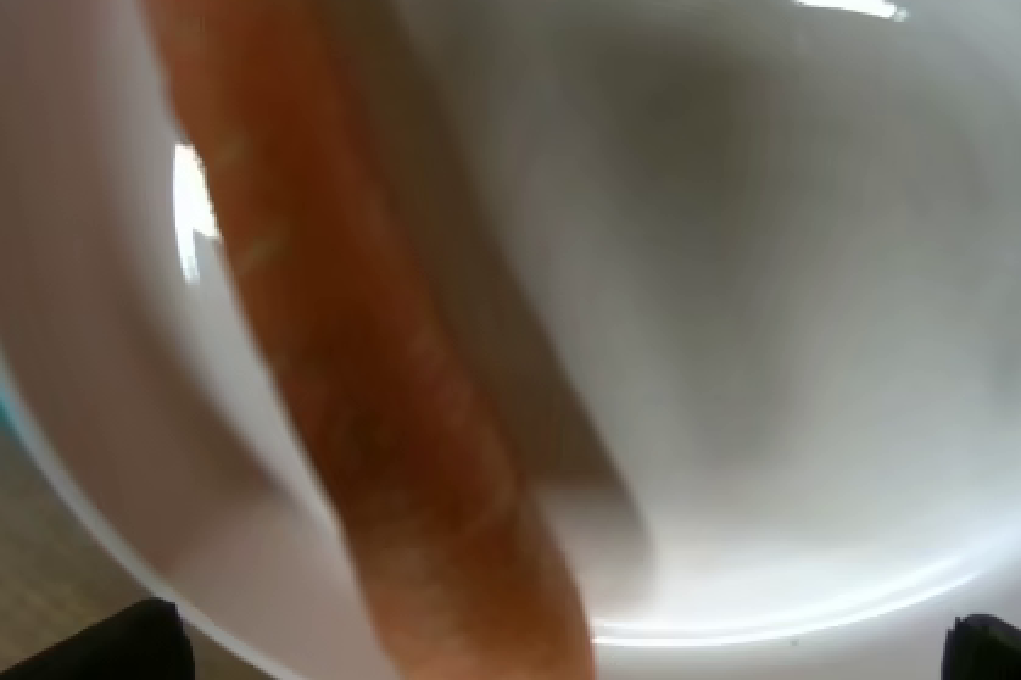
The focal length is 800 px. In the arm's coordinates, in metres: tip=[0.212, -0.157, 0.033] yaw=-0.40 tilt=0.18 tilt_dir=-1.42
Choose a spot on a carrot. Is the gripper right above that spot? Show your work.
Carrot: pixel (459, 566)
Where the gripper would land: (548, 517)
Offset right in the picture: about -0.012 m
Offset up in the picture: about 0.000 m
Picture right, in the arm's axes = (cos(yaw), sin(yaw)) = (cos(-0.40), sin(-0.40)) = (0.921, -0.389)
Picture up, in the arm's axes = (-sin(yaw), cos(yaw)) = (0.389, 0.921)
Move = offset right * picture right + offset up * picture up = -0.012 * (0.921, -0.389) + 0.000 * (0.389, 0.921) = (-0.011, 0.005) m
Target = tip + move = (0.212, -0.157) + (-0.011, 0.005) = (0.201, -0.152) m
Length of the move = sqrt((-0.011)^2 + 0.005^2) = 0.012 m
Lined up (within 0.02 m)? 0.012 < 0.02, so yes
